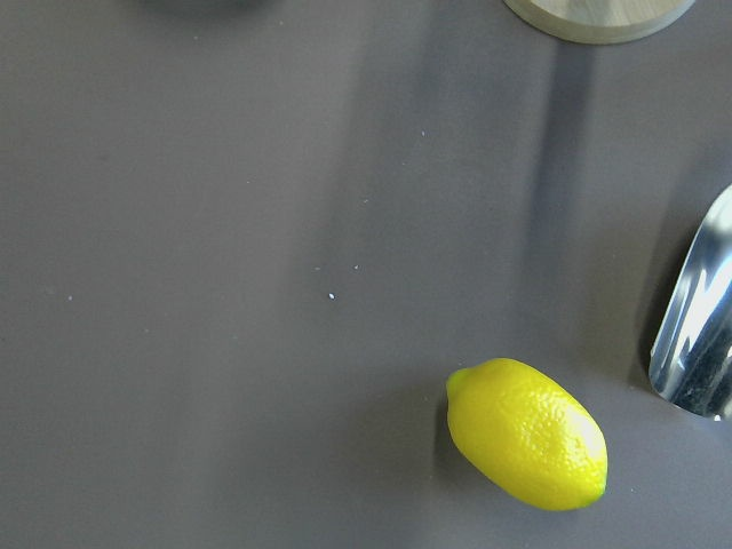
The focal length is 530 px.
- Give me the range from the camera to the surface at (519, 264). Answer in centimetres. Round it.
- Roughly 33 centimetres.
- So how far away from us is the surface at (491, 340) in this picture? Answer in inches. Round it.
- Roughly 13 inches.
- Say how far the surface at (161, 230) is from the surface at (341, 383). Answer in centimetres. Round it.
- Roughly 15 centimetres.
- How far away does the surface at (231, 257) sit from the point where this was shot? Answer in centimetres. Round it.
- Roughly 34 centimetres.
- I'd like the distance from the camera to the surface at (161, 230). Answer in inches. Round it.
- Roughly 14 inches.
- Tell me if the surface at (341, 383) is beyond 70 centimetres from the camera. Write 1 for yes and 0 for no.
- 0
